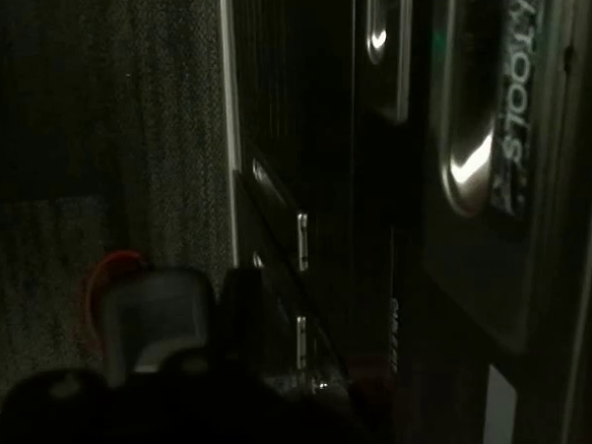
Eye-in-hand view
What's the z-distance of the surface at <481, 69> from the camera (mm)?
Answer: 166 mm.
What's the camera's distance to the surface at <472, 404> (mm)?
Answer: 192 mm.
Compared with the surface at <314, 62>, is the surface at <560, 3> closer to the camera? Return a boolean.
Answer: True
Kindly provide the distance between the surface at <481, 69> and the surface at <314, 62>. (in mm)
Answer: 326 mm.
